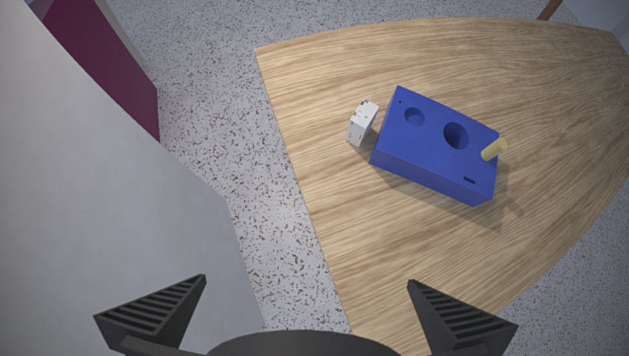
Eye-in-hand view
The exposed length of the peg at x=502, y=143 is 43 millimetres.
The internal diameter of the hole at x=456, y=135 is 44 millimetres.
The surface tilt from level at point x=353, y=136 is 90 degrees.
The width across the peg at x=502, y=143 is 17 millimetres.
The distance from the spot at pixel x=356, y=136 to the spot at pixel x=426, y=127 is 100 millimetres.
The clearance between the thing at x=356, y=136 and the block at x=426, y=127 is 14 millimetres.
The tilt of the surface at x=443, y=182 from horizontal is 90 degrees.
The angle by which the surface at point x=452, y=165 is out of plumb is 90 degrees.
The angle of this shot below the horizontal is 72 degrees.
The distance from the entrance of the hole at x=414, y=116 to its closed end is 11 millimetres.
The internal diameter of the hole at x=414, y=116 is 31 millimetres.
